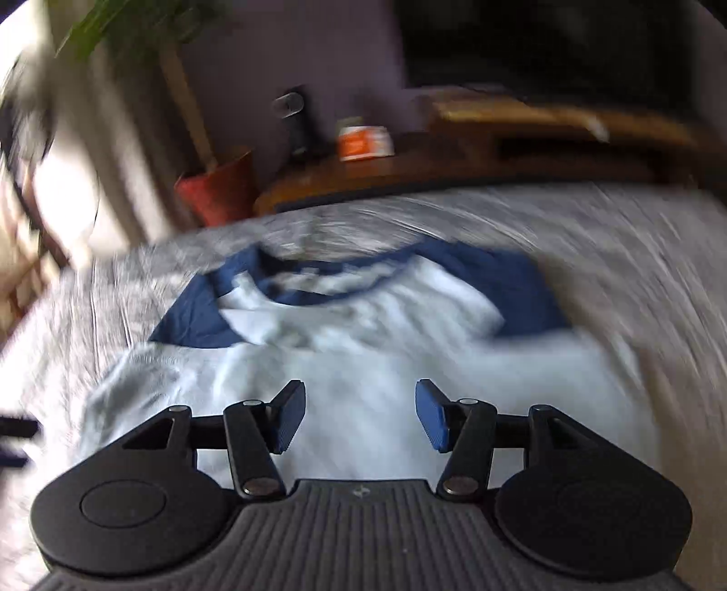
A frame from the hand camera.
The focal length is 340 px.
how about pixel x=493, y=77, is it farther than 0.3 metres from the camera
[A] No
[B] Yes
[B] Yes
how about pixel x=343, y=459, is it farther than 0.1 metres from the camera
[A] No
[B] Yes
[B] Yes
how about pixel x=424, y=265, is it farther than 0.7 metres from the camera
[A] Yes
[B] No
[B] No
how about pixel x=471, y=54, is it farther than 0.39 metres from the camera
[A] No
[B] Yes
[B] Yes
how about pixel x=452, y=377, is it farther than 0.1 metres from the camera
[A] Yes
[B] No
[A] Yes
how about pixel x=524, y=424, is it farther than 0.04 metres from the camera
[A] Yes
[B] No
[A] Yes
